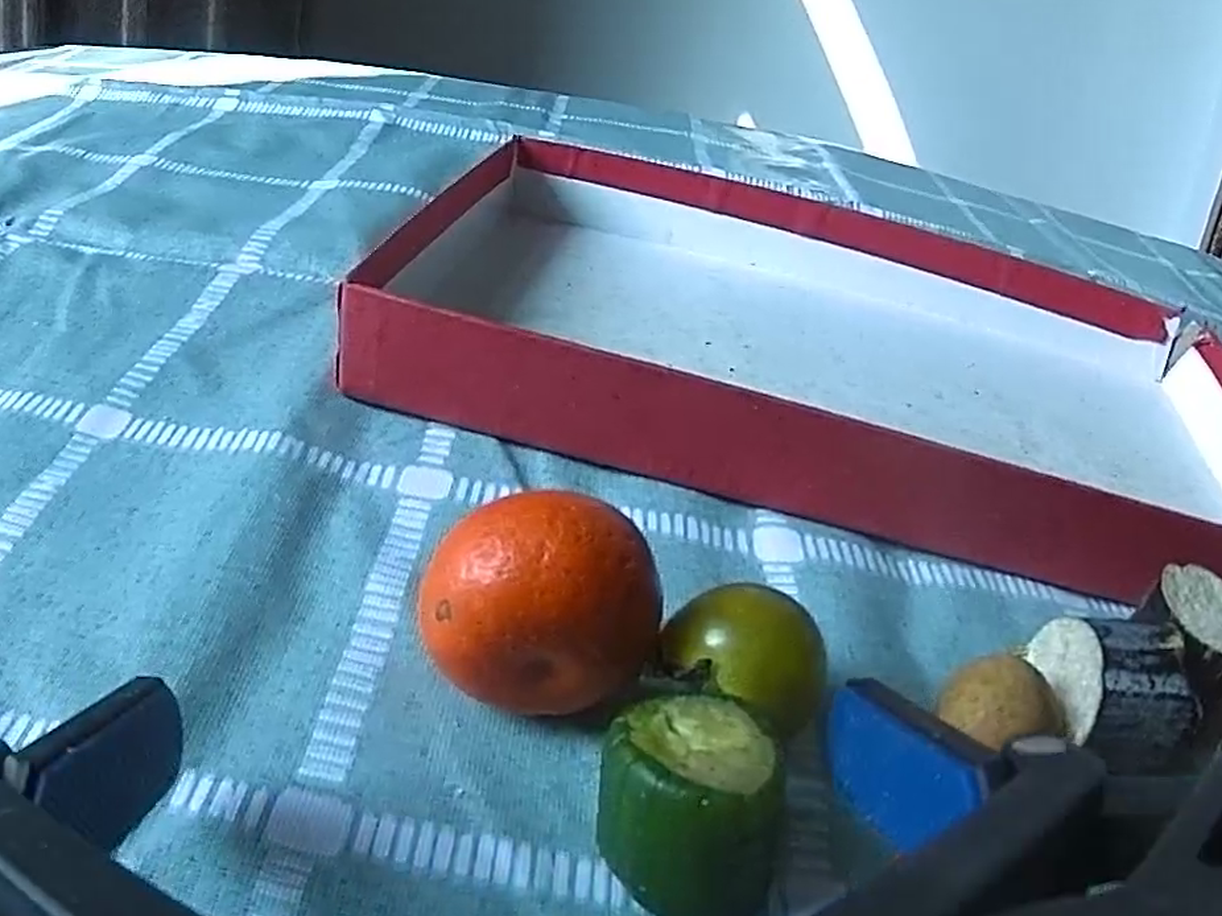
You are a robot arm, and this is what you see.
Question: A lid slides in horizontally and hides the orange at [539, 598] only after hiding the green tomato at [744, 639]. From which side of the image does it enter: right or left?
Answer: right

Question: Which direction, right or left, would the orange at [539, 598] need to go to end up on the other side of the green tomato at [744, 639] as seen by the camera?
Answer: right

